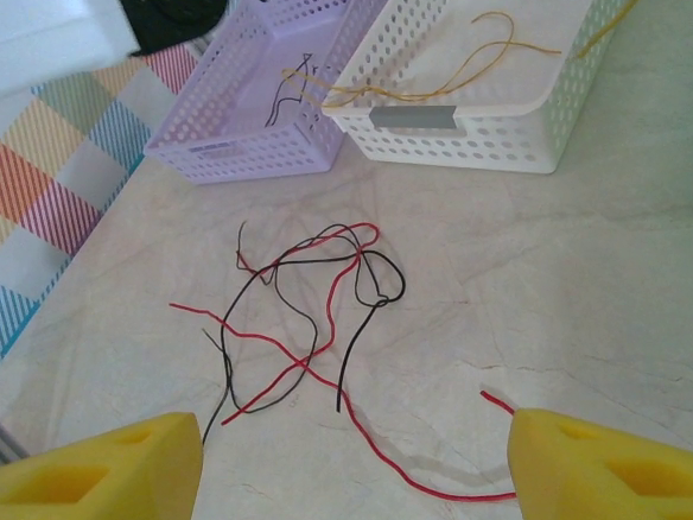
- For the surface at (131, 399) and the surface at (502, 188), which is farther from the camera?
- The more distant is the surface at (131, 399).
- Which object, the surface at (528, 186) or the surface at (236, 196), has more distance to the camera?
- The surface at (236, 196) is deeper.
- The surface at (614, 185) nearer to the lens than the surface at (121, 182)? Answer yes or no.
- Yes
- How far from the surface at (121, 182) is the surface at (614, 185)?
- It comes to 75.9 centimeters.
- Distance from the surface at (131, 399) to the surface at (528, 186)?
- They're about 43.3 centimeters apart.
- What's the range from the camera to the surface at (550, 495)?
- Maybe 7.6 centimeters.
